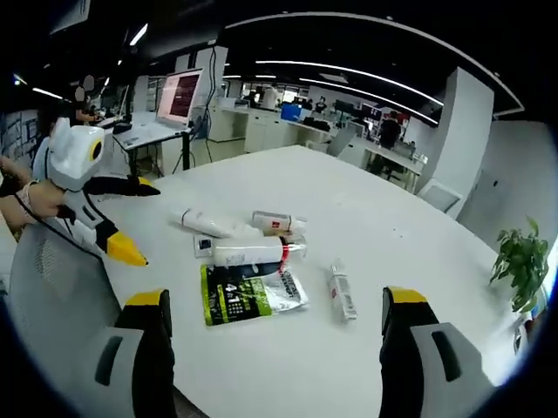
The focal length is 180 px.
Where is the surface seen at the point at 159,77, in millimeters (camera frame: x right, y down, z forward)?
(-3114, -3530, 3248)

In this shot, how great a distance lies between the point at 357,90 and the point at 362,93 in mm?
189

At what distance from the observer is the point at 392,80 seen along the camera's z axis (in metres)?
2.962

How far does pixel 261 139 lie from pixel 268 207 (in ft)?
8.188

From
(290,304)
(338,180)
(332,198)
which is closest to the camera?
(290,304)

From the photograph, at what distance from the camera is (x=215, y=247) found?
282 millimetres

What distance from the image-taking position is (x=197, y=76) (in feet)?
1.593

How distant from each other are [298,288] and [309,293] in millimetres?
20

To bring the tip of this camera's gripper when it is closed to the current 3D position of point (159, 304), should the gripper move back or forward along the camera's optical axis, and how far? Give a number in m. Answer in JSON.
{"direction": "back", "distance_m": 0.055}

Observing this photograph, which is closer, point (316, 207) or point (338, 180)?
point (316, 207)

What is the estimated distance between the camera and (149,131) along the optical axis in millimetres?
546

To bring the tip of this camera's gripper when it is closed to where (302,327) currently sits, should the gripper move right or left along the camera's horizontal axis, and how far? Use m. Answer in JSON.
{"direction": "right", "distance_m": 0.028}

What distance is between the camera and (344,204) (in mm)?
574

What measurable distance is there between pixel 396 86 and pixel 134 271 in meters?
5.864

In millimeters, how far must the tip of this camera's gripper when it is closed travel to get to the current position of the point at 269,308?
146

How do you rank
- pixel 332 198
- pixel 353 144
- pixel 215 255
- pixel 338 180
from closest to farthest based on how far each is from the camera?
1. pixel 215 255
2. pixel 332 198
3. pixel 338 180
4. pixel 353 144

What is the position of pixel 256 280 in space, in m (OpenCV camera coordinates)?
(-0.031, 0.116, 0.282)

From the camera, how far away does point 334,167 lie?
0.913m

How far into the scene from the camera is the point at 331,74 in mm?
4033

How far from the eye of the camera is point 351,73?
11.945 feet

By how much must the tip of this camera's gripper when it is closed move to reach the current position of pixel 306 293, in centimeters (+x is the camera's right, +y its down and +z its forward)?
(3.9, 8.5, 15.2)

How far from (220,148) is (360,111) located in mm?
3622

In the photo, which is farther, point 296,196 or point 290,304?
point 296,196

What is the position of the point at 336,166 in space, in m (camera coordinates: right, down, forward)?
(0.325, -0.228, 0.932)

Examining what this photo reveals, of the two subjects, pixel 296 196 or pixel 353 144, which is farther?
pixel 353 144

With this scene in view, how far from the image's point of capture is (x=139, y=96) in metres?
3.102
